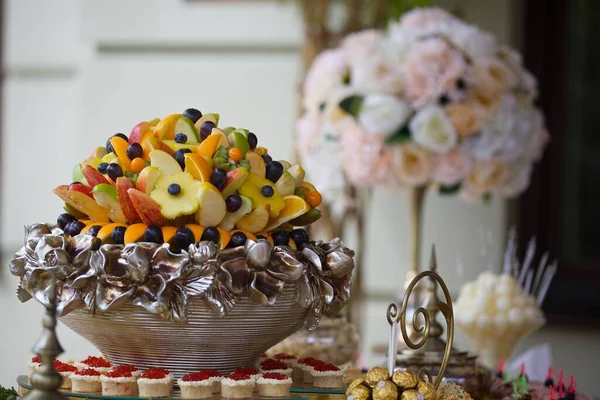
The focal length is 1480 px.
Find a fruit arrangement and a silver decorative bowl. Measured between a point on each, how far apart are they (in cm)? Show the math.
Fruit arrangement: at (188, 188), depth ~ 194.0 cm
Silver decorative bowl: at (192, 335), depth ~ 193.7 cm
Difference in the image plane ~ 19.2 cm
Depth difference = 194.0 - 193.7 = 0.3 cm
Straight-line distance = sqrt(difference in the image plane**2 + depth difference**2) = sqrt(19.2**2 + 0.3**2) = 19.2 cm
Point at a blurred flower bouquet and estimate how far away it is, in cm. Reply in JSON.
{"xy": [421, 112], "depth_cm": 305.1}
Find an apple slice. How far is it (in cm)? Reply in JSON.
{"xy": [126, 199], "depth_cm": 194.6}
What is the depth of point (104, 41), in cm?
426.7
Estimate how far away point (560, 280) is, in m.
4.159
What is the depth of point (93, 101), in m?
4.300
